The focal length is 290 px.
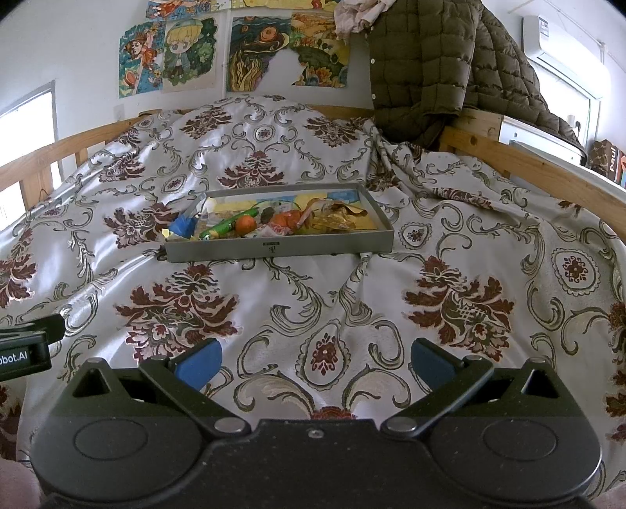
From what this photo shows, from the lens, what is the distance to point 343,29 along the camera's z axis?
2.845ft

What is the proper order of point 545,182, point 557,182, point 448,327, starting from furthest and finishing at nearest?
point 545,182
point 557,182
point 448,327

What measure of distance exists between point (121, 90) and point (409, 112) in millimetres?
1298

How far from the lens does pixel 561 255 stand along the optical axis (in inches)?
11.31

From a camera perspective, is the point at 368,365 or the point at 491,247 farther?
the point at 491,247

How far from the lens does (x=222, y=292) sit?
1.230 feet

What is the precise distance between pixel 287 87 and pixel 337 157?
0.62m

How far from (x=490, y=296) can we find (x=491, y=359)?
10.6 cm

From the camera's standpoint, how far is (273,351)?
29.9 centimetres

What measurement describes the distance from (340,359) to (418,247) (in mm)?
258

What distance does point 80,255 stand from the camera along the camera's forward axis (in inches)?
13.60

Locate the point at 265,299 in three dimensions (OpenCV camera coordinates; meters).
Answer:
(-0.065, 0.036, 0.364)

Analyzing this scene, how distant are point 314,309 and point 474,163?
20.76 inches

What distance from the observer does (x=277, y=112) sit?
2.717ft

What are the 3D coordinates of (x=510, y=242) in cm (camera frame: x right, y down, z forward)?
(28.9, -4.1, 36.5)

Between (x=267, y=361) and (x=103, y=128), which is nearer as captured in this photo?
(x=267, y=361)

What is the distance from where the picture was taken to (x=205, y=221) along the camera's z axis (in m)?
0.50

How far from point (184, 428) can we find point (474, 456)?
0.06 meters

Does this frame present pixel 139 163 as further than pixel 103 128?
No

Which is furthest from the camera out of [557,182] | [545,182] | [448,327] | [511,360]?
[545,182]

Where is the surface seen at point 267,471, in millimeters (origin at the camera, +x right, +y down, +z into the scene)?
(-9, 36, 43)

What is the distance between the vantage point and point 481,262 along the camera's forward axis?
0.39 m

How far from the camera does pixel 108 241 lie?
397mm
